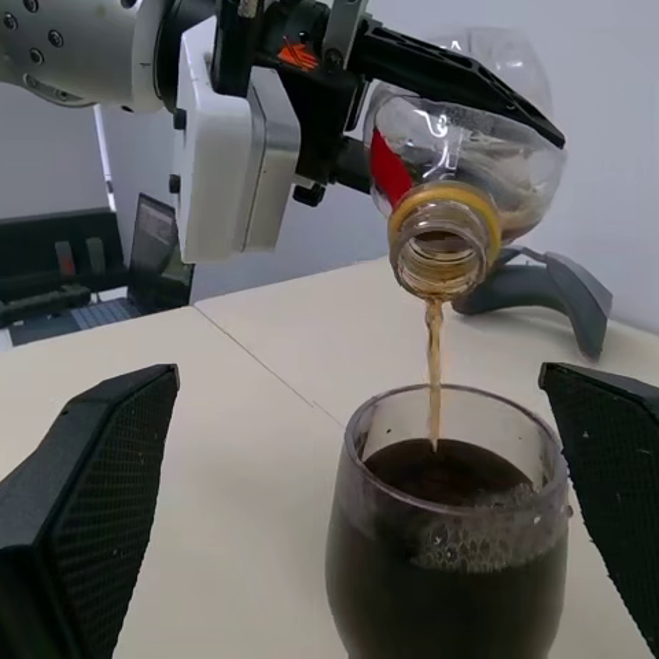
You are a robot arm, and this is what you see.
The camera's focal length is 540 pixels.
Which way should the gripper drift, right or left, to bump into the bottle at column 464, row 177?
right
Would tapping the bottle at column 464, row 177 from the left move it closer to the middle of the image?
no
